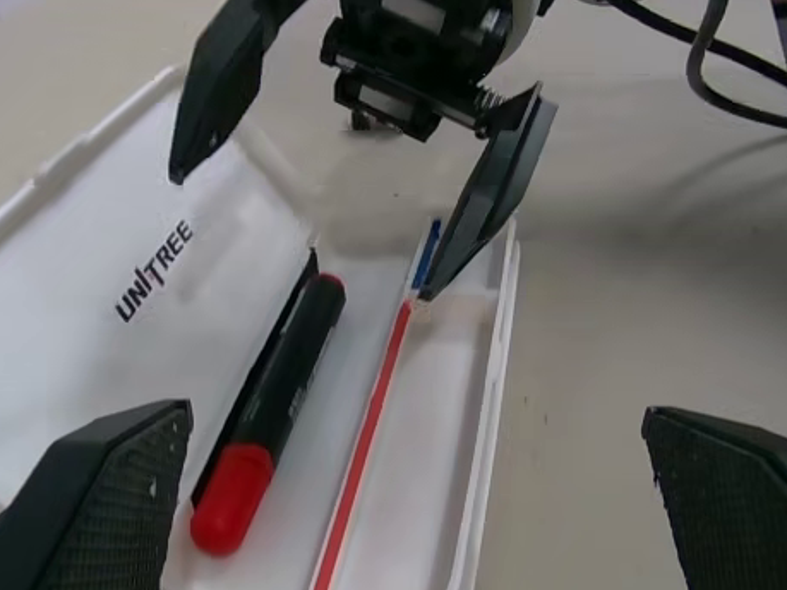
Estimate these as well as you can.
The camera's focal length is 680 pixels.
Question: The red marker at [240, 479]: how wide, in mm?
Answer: Approximately 16 millimetres

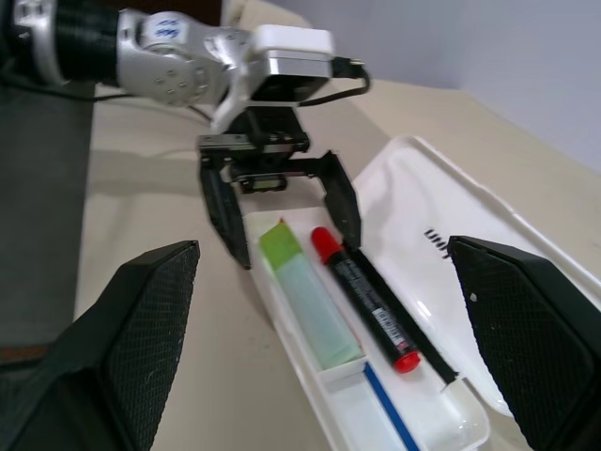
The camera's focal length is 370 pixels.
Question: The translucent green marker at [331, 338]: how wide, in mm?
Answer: Approximately 25 millimetres

